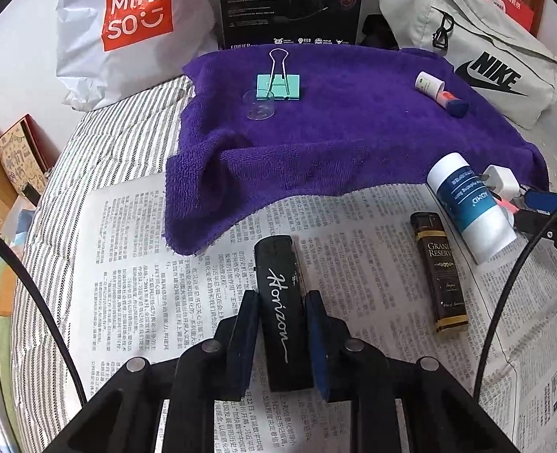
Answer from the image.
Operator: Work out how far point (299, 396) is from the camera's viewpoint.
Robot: 9.7 cm
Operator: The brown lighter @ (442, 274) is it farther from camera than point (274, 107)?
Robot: no
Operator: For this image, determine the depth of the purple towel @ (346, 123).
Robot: 20.0 cm
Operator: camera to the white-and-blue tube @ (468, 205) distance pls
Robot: 12.5 cm
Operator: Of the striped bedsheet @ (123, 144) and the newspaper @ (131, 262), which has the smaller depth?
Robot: the newspaper
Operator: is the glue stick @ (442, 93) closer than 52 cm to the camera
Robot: yes
